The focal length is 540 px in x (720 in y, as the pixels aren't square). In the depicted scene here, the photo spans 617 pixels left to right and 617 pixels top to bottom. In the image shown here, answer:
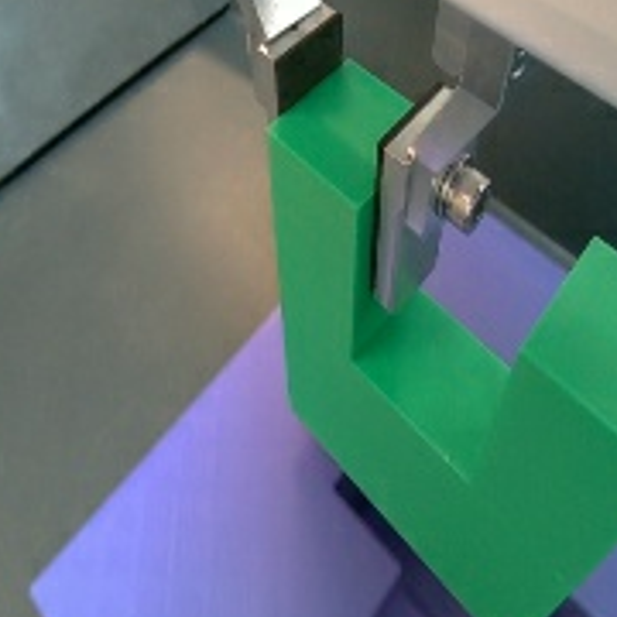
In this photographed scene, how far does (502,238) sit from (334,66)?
0.14 meters

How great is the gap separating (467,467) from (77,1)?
0.39 m

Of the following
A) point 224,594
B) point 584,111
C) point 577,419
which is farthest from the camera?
point 584,111

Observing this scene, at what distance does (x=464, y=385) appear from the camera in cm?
15.4

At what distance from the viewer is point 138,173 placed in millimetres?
373

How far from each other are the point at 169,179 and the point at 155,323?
0.296 ft

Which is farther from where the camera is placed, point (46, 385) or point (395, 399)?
point (46, 385)

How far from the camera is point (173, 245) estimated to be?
340 millimetres

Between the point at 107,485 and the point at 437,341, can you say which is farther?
the point at 107,485

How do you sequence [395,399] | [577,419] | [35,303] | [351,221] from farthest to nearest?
1. [35,303]
2. [395,399]
3. [351,221]
4. [577,419]

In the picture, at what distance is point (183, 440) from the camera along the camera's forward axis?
21.8 cm

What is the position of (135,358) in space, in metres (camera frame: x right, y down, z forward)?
(-0.098, 0.021, 0.304)

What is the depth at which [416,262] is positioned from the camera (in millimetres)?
137

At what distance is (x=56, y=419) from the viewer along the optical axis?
0.949 feet

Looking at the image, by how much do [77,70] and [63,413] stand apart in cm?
20.6

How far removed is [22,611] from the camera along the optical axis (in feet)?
0.80

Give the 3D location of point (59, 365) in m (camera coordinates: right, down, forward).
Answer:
(-0.141, 0.024, 0.305)

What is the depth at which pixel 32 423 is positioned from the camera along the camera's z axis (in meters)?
0.29

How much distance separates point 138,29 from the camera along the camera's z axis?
418 millimetres

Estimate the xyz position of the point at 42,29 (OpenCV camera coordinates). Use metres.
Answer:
(-0.188, -0.148, 0.387)

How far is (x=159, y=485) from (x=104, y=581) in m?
0.03

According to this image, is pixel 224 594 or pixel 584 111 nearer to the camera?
pixel 224 594

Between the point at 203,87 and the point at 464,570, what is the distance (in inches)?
13.18
